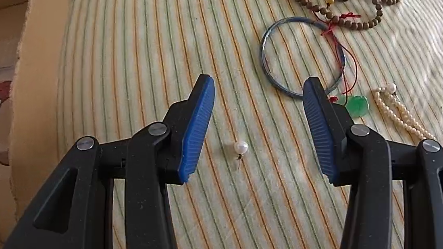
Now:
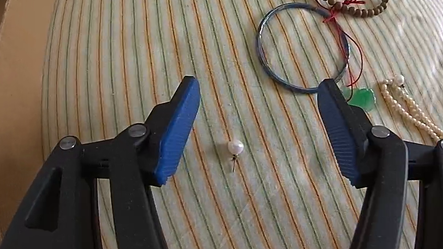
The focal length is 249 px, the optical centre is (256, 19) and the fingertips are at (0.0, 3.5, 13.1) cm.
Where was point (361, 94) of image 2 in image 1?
[356, 101]
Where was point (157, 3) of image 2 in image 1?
[168, 16]
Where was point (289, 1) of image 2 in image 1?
[290, 15]
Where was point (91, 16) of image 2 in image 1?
[105, 25]
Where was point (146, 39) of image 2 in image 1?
[158, 48]
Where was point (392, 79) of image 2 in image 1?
[384, 87]
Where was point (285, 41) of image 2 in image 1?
[286, 52]
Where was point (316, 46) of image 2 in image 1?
[315, 57]
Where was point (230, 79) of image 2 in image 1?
[236, 87]
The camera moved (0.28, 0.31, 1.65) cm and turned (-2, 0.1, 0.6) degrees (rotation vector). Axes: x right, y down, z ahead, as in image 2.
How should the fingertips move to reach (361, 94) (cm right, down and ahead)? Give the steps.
Match in image 1: (356, 101)
Lens distortion: too large to triangulate
Depth by eye ≈ 15.7 cm
Right of the camera ≈ 7.3 cm
Down from the camera ≈ 5.3 cm
Offset = (right, down, depth) - fingertips = (7.3, 5.3, 15.7) - (0.0, 3.5, 13.1) = (7.3, 1.8, 2.6) cm
Is that point where the fingertips would close? no
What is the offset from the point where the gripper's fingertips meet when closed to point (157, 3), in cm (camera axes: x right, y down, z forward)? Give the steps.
Match in image 1: (168, 16)
Lens distortion: too large to triangulate
Depth by eye ≈ 17.9 cm
Right of the camera ≈ -7.5 cm
Down from the camera ≈ -1.2 cm
Offset = (right, down, depth) - fingertips = (-7.5, -1.2, 17.9) - (0.0, 3.5, 13.1) = (-7.5, -4.7, 4.8) cm
Is that point where the fingertips would close? no
